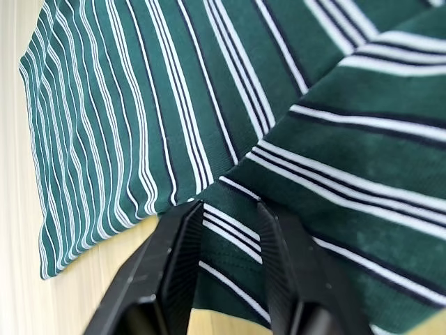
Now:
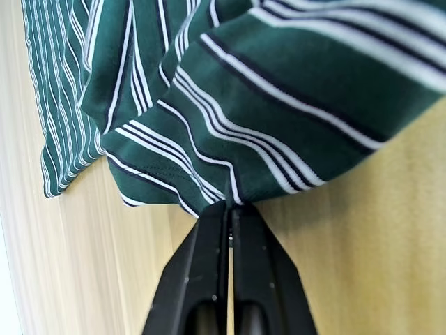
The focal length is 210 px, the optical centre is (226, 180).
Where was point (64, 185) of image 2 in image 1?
[63, 267]
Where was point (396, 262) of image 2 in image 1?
out of view
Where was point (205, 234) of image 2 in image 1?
on the gripper
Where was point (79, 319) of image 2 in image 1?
out of view
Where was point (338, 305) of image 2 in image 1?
out of view
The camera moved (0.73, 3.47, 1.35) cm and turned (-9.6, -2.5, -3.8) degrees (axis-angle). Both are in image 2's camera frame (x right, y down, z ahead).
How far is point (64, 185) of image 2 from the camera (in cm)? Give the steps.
In image 1: (63, 267)
Lens distortion: small
Without the rotation = (63, 267) rotated by (9.6, 2.5, 3.8) degrees = (81, 216)
Shift in y = 216 - 185 = 31 px
Pixels from centre = 216 - 180 = 36 px
Depth = (focal length * move down - pixels from centre * move ahead) / shift = (210 * 3.47 - 36 * 1.35) / 31 = (728.7 - 48.6) / 31 = 680.1 / 31 = 21.9 cm
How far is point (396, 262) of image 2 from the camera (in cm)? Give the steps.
In image 1: out of view, so can't triangulate
Depth: about 6.5 cm
